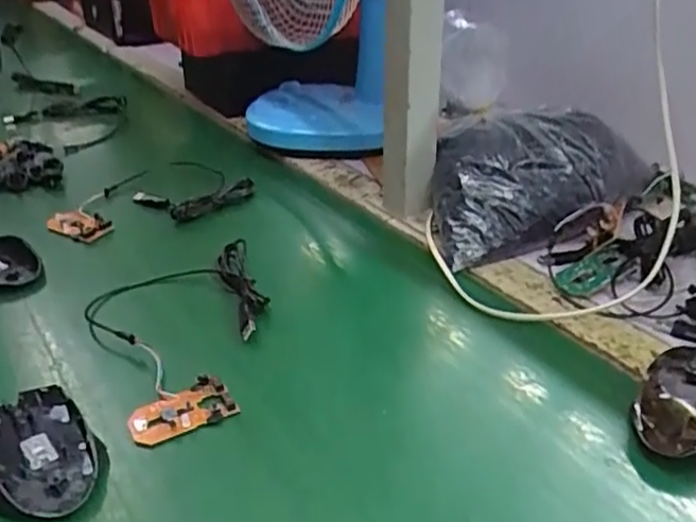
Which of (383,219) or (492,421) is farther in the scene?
(383,219)

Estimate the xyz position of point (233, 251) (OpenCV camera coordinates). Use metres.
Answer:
(-0.105, -0.008, 0.614)

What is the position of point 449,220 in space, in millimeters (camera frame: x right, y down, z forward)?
(93, -37, 613)

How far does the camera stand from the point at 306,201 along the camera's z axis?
760 mm

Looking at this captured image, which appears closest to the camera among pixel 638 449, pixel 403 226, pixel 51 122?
pixel 638 449

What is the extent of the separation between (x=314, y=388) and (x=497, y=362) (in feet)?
0.427

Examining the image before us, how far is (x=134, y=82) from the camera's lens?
110.6 centimetres

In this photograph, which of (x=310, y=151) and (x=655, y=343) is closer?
(x=655, y=343)

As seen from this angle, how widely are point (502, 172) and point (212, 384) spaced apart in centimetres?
33.0

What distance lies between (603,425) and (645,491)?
49 mm

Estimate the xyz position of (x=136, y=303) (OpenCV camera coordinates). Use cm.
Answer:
(-18.2, 3.7, 57.6)

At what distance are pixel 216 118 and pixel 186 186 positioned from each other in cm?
19.0

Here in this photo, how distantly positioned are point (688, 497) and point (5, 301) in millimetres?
540

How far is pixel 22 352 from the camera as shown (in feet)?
1.777

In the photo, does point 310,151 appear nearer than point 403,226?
No

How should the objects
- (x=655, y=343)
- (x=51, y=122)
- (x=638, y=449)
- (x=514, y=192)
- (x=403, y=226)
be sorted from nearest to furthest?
(x=638, y=449) < (x=655, y=343) < (x=514, y=192) < (x=403, y=226) < (x=51, y=122)

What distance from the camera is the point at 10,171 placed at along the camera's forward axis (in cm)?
78.9

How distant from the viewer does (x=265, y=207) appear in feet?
2.456

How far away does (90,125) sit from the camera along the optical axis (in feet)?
3.327

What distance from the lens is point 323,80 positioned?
2.997 feet

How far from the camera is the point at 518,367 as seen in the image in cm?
46.9

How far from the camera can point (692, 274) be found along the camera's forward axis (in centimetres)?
61.0

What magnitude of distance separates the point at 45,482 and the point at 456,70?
20.44 inches
